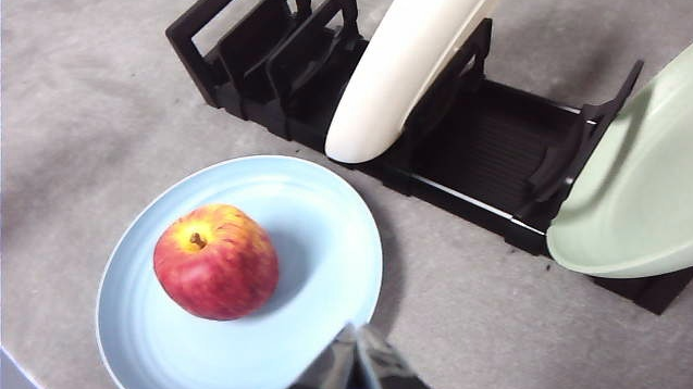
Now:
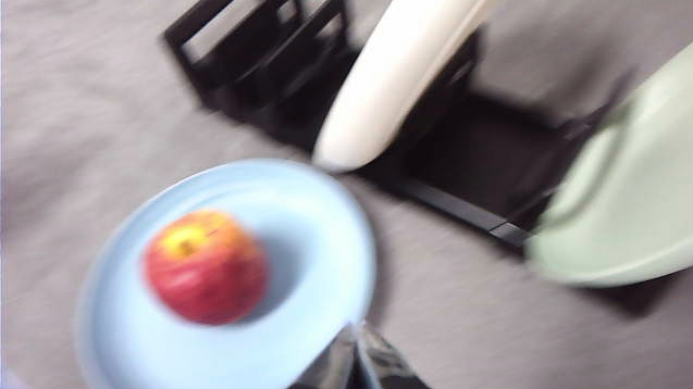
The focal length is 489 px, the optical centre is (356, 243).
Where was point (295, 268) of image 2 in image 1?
[307, 262]
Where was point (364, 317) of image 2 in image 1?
[373, 313]
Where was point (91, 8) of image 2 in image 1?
[98, 3]
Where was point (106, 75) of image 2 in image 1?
[113, 70]
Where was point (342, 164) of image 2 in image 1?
[351, 158]
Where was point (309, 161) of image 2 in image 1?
[319, 154]
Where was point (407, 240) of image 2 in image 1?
[419, 233]
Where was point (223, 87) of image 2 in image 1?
[230, 82]
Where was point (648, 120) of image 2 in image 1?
[664, 109]
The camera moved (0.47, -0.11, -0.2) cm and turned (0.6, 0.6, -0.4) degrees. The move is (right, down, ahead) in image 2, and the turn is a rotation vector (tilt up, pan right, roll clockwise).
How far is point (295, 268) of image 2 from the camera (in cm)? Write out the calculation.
Same point in image 1: (307, 262)
Lens distortion: small
Without the rotation = (307, 262) rotated by (-0.6, -0.6, 0.4) degrees = (302, 267)
Shift in x = 302 - 295 = 7 px, too small to triangulate
Depth ~ 35.5 cm
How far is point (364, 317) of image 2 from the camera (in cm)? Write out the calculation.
Same point in image 1: (373, 313)
Lens distortion: small
Without the rotation = (373, 313) rotated by (-0.6, -0.6, 0.4) degrees = (367, 318)
Shift in x = 367 - 364 = 3 px, too small to triangulate
Depth ~ 33.0 cm
